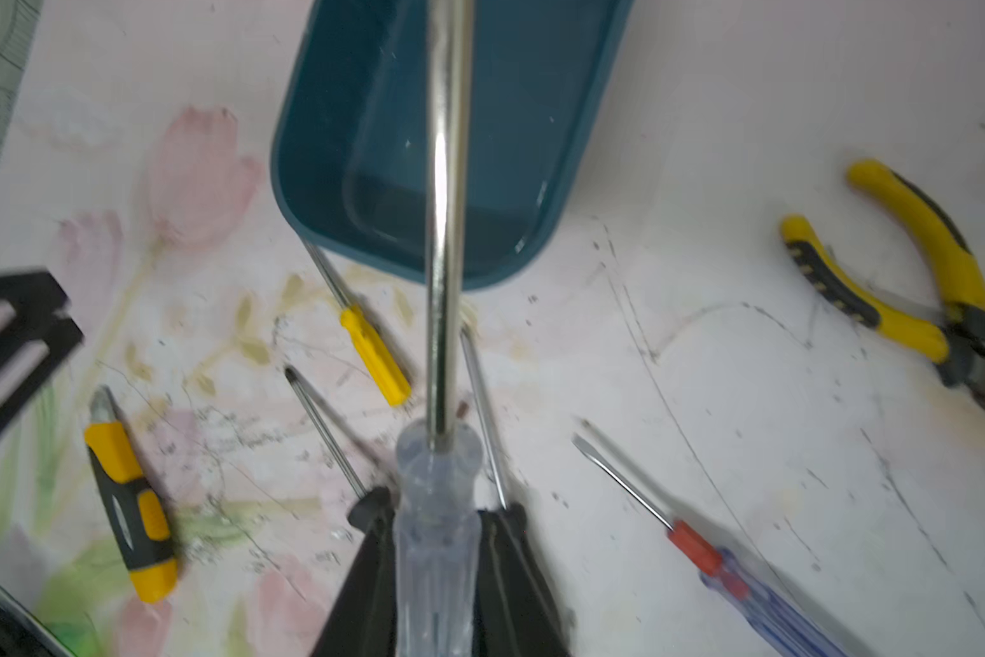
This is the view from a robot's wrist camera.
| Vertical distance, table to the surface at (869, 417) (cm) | 0.0 |
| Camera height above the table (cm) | 26.5 |
